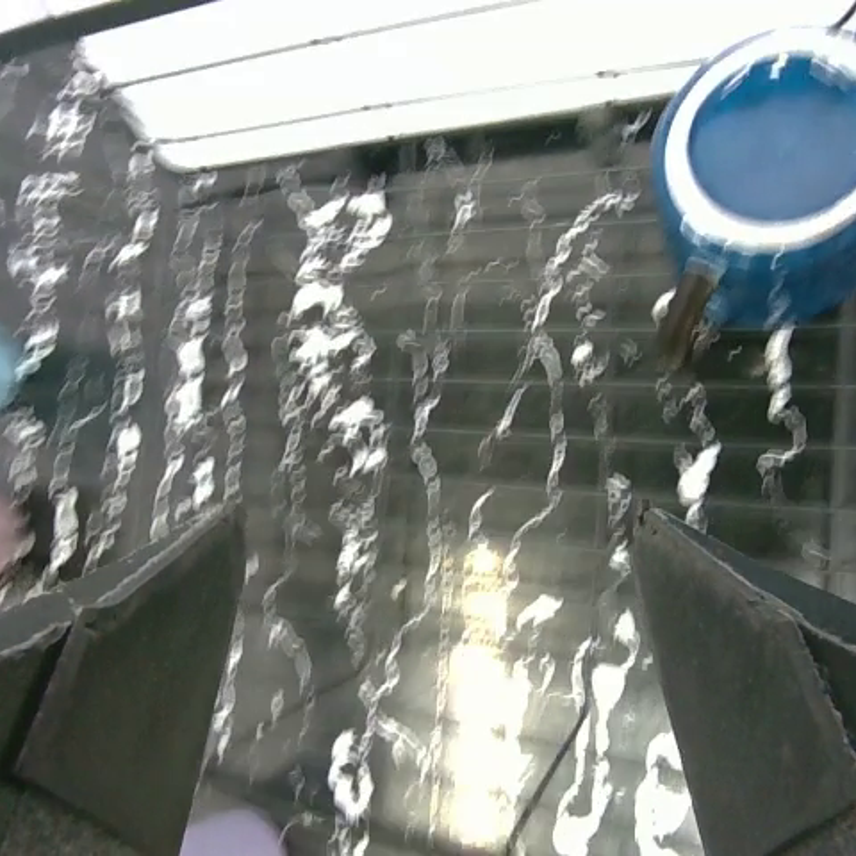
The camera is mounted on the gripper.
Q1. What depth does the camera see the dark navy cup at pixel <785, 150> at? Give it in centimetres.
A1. It's about 22.9 cm away.

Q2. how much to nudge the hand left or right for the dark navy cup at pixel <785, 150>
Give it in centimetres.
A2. Looks like 11.6 cm to the right.

